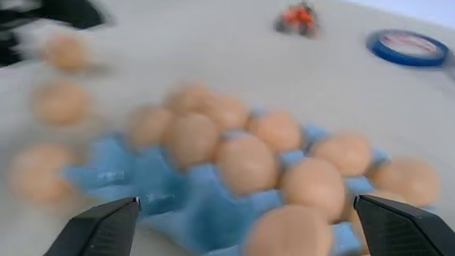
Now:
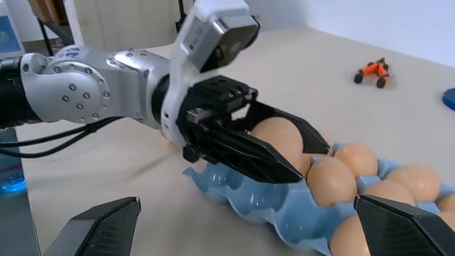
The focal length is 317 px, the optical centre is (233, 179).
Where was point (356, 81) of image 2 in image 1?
[278, 30]
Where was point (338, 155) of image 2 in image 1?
[254, 128]
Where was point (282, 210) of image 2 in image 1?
[187, 210]
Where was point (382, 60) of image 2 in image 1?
[304, 2]
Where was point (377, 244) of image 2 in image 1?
on the gripper
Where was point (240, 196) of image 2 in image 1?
[135, 196]
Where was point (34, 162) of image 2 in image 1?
out of view
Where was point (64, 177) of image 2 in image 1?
out of view
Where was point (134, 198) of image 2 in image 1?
on the gripper
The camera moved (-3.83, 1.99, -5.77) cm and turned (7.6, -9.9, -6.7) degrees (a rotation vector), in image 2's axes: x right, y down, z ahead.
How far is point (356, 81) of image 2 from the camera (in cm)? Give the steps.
Match in image 1: (278, 30)
Lens distortion: small
Without the rotation = (278, 30) rotated by (-7.6, 9.9, 6.7) degrees = (347, 83)
Shift in x = 347 - 356 = -9 px, too small to triangulate
Depth by eye ≈ 56.5 cm
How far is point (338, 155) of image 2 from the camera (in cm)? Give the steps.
Match in image 1: (254, 128)
Lens distortion: small
Without the rotation = (254, 128) rotated by (-7.6, 9.9, 6.7) degrees = (313, 176)
Shift in x = 313 - 338 = -25 px
Pixels from centre = 313 - 233 = 80 px
Depth = (focal length × move right - pixels from centre × move ahead) / shift = (317 × (-3.83) - 80 × (-5.77)) / (-25) = (-1214.11 - (-461.6)) / (-25) = -752.51 / (-25) = 30.1 cm
